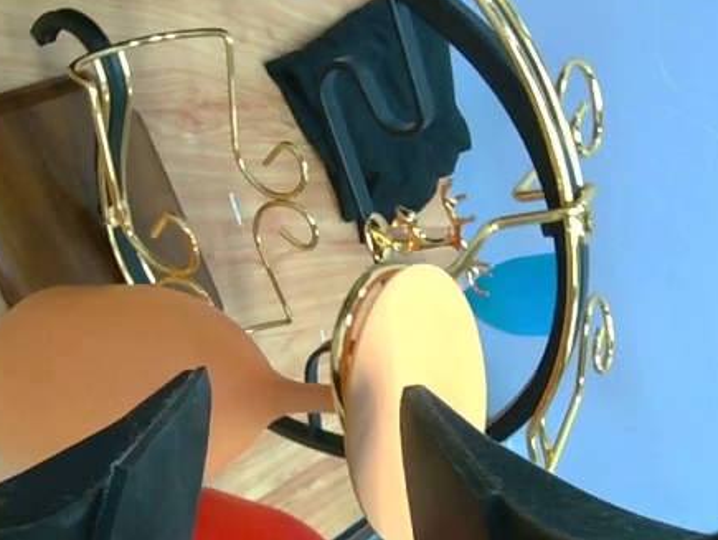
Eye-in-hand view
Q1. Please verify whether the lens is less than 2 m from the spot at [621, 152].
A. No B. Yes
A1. B

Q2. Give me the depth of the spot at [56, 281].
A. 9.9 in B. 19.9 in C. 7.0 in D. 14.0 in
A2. D

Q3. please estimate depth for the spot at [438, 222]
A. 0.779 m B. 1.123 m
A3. A

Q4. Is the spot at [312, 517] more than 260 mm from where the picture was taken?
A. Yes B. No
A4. A

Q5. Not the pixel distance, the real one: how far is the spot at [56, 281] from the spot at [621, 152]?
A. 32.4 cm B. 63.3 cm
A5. B

